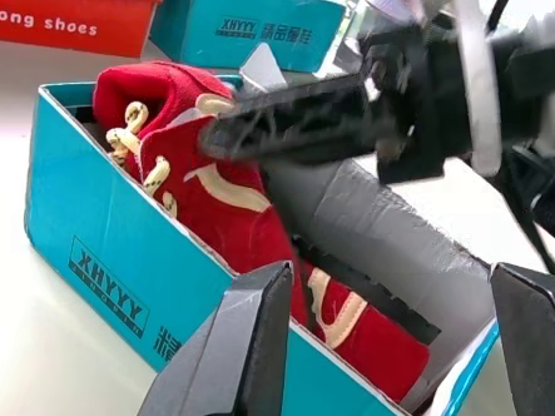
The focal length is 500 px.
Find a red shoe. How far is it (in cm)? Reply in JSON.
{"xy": [375, 346], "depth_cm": 22.3}
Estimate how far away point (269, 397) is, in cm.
7.5
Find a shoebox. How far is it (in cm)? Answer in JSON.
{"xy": [83, 1], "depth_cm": 34.9}
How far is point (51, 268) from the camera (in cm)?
23.0
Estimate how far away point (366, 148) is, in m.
0.187
